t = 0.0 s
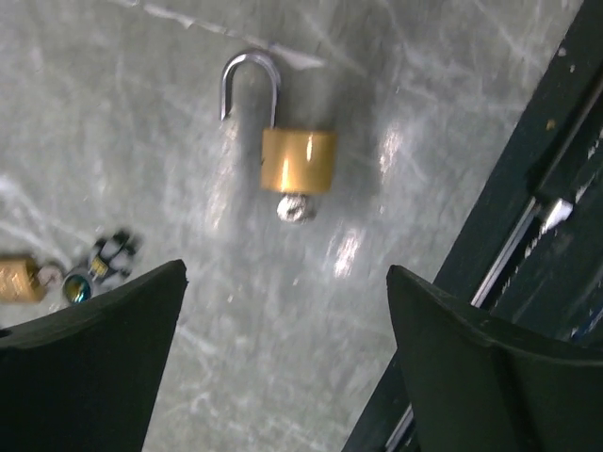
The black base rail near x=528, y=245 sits 21.5 cm from the camera.
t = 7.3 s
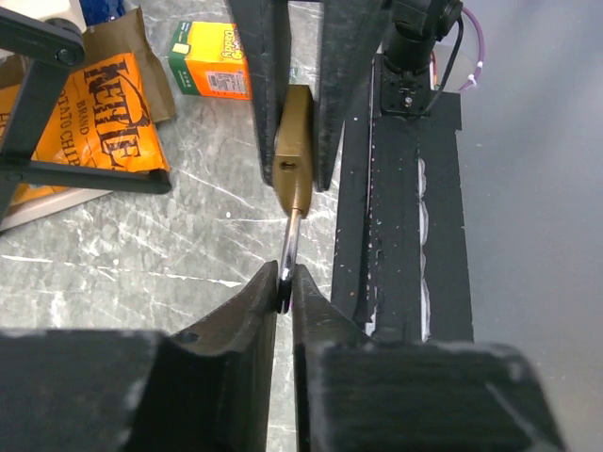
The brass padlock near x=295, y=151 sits 11.3 cm from the camera.
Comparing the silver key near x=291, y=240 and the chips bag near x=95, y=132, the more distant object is the chips bag.
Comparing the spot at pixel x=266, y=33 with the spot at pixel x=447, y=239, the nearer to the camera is the spot at pixel x=266, y=33.
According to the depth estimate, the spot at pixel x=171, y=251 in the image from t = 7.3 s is 43.9 cm from the camera.
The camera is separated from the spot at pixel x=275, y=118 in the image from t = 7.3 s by 11.7 cm.
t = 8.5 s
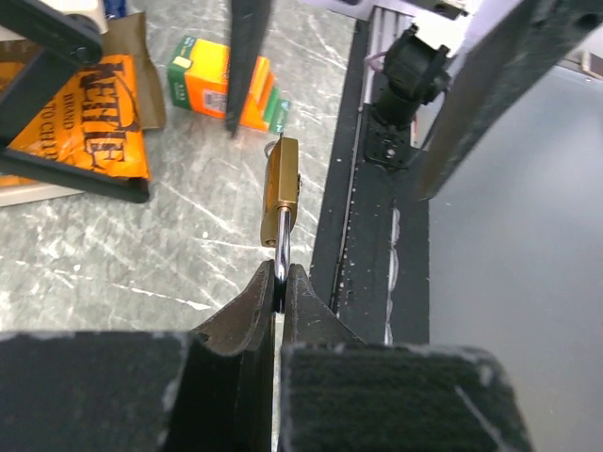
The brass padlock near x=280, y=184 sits 13.5 cm from the camera.
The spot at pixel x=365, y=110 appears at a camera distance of 58.9 cm.
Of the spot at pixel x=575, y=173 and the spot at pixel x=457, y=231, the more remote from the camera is the spot at pixel x=575, y=173.
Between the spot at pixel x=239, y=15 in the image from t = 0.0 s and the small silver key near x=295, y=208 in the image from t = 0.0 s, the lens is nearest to the spot at pixel x=239, y=15 in the image from t = 0.0 s.
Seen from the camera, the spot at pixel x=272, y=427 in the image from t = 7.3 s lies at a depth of 36.7 cm.
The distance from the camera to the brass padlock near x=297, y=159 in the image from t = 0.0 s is 18.2 cm.
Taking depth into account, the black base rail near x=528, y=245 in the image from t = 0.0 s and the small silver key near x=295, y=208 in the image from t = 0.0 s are 13.9 cm apart.
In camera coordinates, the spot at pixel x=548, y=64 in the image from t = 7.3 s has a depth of 55.4 cm.
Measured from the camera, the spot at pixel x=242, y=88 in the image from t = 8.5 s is 14.4 cm away.
